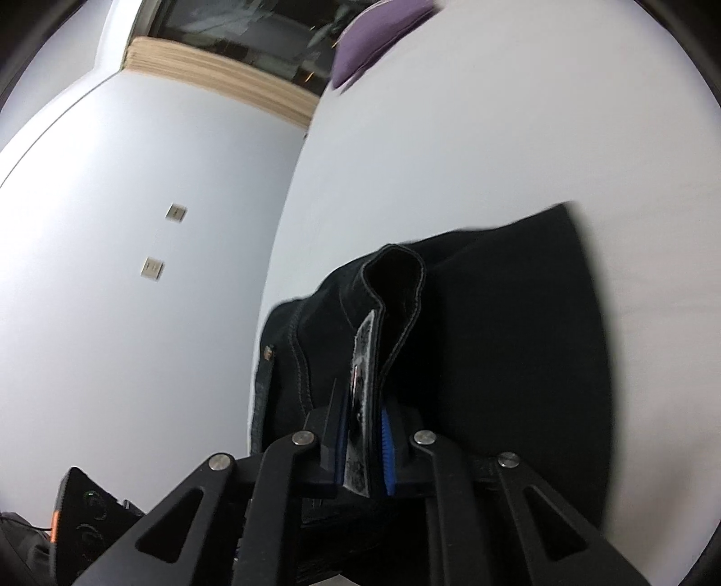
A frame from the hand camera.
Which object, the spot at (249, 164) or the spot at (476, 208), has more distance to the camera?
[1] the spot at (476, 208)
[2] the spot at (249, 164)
2
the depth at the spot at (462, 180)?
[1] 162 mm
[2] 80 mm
1
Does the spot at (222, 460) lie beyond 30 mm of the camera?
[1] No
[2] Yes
2
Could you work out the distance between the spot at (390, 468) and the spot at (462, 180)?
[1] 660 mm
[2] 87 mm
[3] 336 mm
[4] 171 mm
4
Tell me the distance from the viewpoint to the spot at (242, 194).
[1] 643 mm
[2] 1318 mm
2
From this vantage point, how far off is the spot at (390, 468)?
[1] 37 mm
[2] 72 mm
2
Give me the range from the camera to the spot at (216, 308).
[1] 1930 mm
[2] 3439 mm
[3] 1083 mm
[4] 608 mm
3
